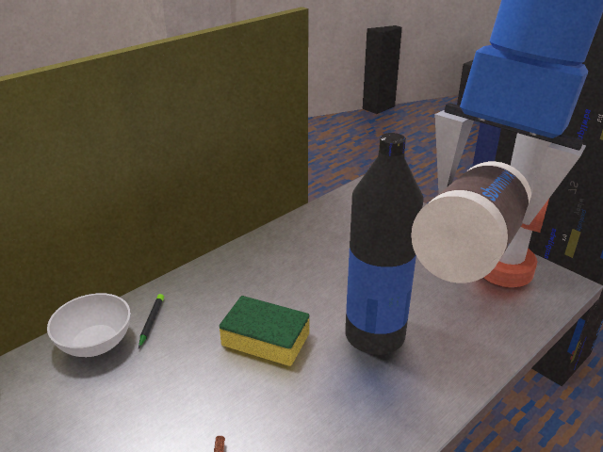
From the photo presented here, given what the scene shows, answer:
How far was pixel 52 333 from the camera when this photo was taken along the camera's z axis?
2.649 feet

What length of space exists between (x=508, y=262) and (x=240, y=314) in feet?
1.422

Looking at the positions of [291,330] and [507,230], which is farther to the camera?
[291,330]

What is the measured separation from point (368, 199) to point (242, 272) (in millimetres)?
347

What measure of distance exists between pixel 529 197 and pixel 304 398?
44.1 cm

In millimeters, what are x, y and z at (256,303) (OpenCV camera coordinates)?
(-65, 113, 851)

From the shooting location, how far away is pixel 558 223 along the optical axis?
1685mm

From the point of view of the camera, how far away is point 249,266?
990 mm

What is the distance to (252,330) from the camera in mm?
805

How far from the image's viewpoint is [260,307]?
84.4 centimetres

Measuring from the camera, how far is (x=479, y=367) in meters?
0.799

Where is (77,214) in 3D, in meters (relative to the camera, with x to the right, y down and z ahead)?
(-0.393, -0.021, 1.027)

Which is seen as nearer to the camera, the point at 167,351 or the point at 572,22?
the point at 572,22

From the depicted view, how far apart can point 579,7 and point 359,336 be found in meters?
0.556

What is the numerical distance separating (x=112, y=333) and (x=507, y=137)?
1.285 m

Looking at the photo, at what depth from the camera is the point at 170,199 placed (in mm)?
1155

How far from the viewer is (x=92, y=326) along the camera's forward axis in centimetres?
86.2

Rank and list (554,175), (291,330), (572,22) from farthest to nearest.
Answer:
(291,330)
(554,175)
(572,22)

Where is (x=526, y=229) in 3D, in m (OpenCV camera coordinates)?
(0.345, 0.005, 0.897)

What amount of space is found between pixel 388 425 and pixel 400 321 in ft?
0.463

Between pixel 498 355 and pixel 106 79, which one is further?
pixel 106 79

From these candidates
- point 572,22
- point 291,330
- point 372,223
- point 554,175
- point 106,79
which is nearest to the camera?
point 572,22

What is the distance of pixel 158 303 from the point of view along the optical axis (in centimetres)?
89.6
